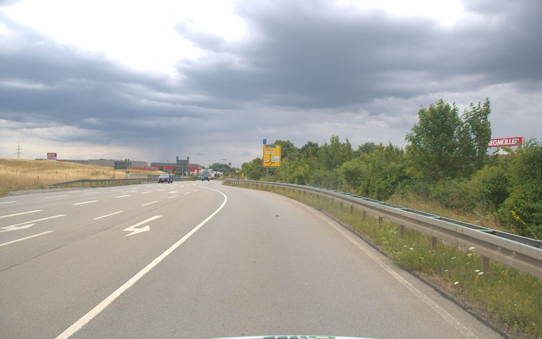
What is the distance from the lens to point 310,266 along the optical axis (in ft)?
24.5

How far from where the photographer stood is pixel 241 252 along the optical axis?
865cm

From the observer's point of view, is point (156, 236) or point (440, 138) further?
point (440, 138)

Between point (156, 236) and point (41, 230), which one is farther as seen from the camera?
point (41, 230)

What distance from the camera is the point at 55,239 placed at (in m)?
10.3

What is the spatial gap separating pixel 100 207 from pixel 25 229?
24.8 feet

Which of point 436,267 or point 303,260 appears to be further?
point 303,260

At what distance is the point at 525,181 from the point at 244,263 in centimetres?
899

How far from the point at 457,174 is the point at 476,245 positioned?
50.9 feet

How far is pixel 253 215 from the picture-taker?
52.9ft

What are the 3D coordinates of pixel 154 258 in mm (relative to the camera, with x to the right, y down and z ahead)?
(-2160, 1554, 8135)

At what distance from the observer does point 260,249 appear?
9160 mm

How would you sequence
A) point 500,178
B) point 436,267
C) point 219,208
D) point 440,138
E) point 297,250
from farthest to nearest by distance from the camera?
point 440,138 → point 219,208 → point 500,178 → point 297,250 → point 436,267

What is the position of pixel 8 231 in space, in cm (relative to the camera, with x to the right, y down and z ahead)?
(-679, 158, 1160)

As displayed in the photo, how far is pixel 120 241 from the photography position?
10.1m

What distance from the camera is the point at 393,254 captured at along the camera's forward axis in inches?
302

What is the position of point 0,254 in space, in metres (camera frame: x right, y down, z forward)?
(-5.04, 1.54, 8.37)

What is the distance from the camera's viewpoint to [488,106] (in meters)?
20.7

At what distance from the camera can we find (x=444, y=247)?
25.1ft

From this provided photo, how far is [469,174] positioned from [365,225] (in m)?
9.83

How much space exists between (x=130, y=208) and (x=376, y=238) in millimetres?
12456

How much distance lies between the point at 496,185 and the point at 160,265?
11.6 m

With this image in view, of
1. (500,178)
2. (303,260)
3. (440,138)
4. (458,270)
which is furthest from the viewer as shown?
(440,138)
